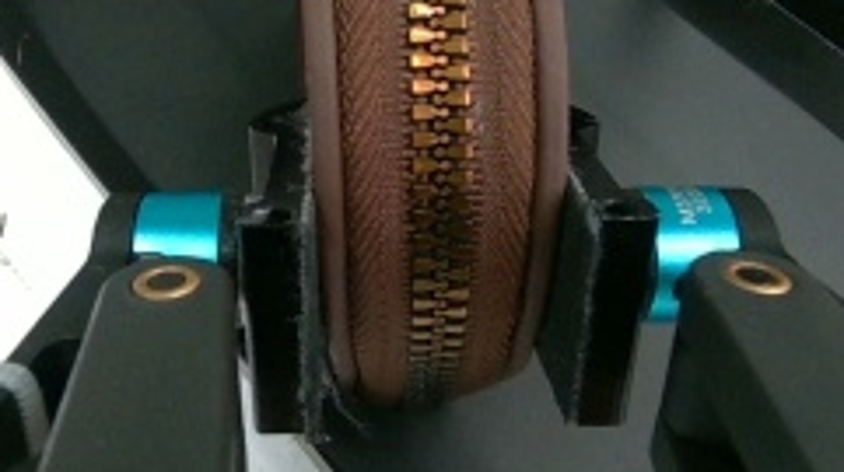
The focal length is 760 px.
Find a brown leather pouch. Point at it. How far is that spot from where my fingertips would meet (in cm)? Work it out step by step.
Where the fingertips would meet: pixel (416, 249), depth ≈ 11.2 cm
Brown leather pouch: pixel (432, 1), depth ≈ 8.8 cm
Ahead = object depth - fingertip depth = 8.8 - 11.2 = -2.4 cm
Right of the fingertips ≈ 0.0 cm
Down from the fingertips ≈ -3.0 cm
Distance = √(ahead² + right² + down²) = √((-2.4)² + 0.0² + (-3.0)²) = 3.8 cm
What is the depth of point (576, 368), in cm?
9.2
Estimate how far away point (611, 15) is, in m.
0.18
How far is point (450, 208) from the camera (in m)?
0.09
